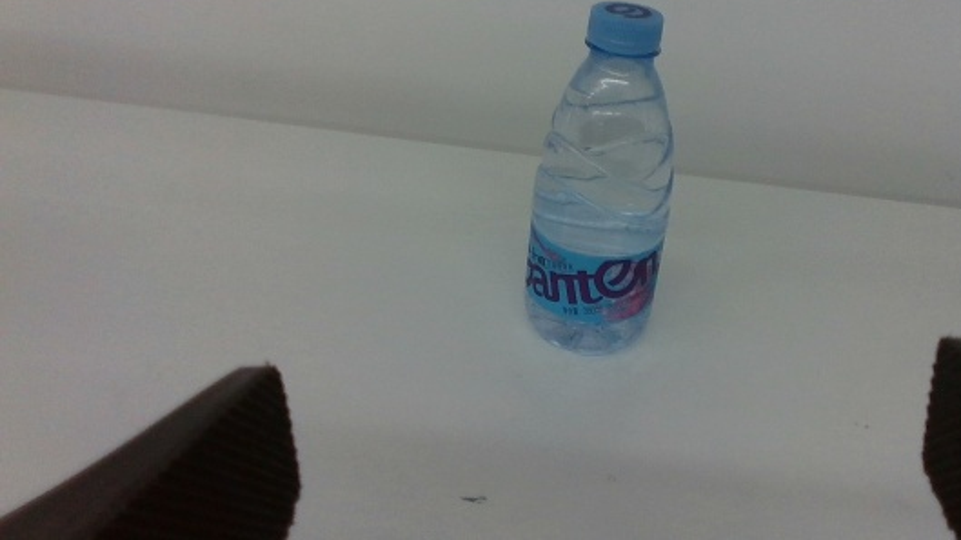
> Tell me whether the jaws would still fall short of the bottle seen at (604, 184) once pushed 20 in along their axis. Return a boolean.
false
